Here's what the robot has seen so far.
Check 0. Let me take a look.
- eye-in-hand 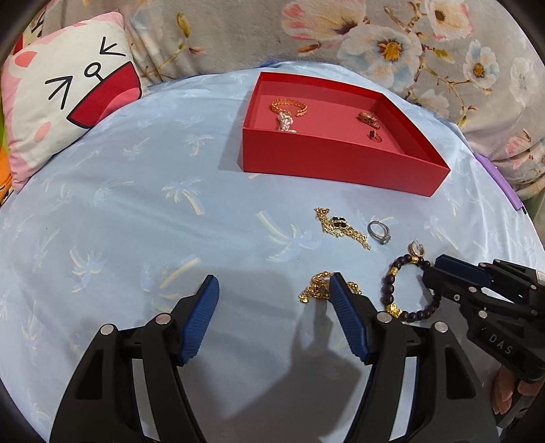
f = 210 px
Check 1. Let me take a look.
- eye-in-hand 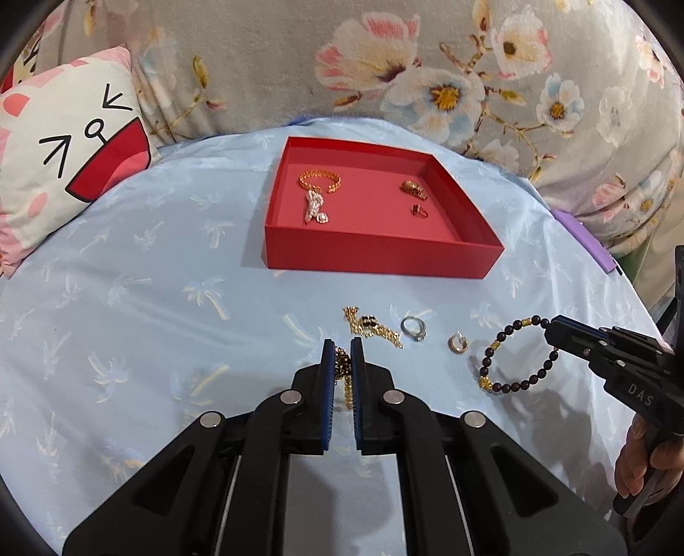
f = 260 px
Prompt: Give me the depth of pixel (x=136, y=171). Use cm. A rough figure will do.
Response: 32 centimetres

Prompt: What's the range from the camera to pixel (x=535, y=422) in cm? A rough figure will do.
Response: 15 centimetres

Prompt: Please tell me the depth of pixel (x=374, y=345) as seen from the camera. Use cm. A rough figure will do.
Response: 19 centimetres

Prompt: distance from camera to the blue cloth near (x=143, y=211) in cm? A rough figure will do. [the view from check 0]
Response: 16 centimetres

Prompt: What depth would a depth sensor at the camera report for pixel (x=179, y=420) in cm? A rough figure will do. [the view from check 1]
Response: 12 centimetres

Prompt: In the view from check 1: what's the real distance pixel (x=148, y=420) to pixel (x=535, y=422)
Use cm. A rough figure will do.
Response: 29 centimetres

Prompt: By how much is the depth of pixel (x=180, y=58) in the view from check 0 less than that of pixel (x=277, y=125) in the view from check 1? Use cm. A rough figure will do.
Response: 11 centimetres

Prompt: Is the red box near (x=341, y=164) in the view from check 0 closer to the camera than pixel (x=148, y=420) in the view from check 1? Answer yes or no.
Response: no

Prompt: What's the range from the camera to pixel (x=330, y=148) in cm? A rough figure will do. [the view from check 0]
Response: 18 centimetres

